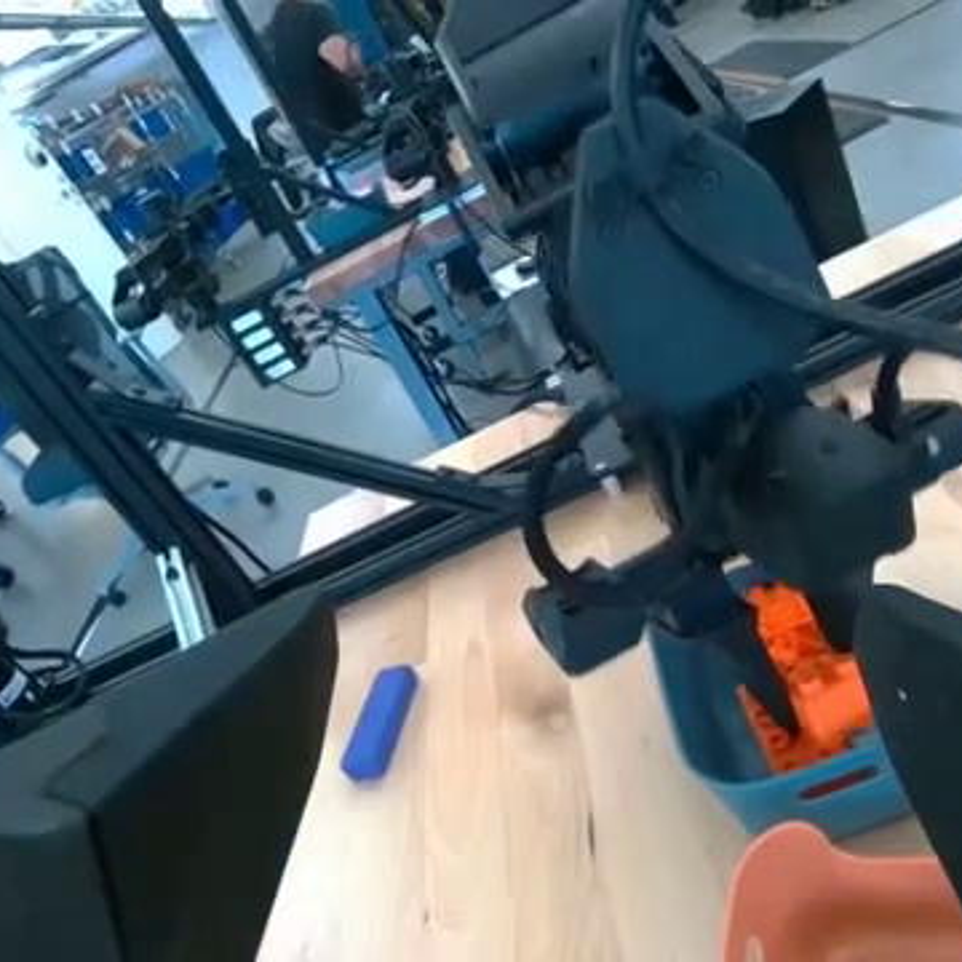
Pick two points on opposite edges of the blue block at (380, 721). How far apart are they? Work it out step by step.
Physical size ≈ 7.5 cm
Opposite edges: (358, 782), (401, 667)
Size in the image = √((401 − 358)² + (782 − 667)²) = 123 px
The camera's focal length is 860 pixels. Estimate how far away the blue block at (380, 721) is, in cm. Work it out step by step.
Distance from the camera = focal length × physical size ÷ size in the image = 860 × 7.5 ÷ 123 = 52.4 cm
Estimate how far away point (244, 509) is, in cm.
294.6
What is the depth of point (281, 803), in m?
0.087
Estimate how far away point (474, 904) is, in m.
0.395
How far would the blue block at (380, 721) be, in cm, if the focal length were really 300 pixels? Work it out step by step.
Distance from the camera = focal length × physical size ÷ size in the image = 300 × 7.5 ÷ 123 = 18.3 cm
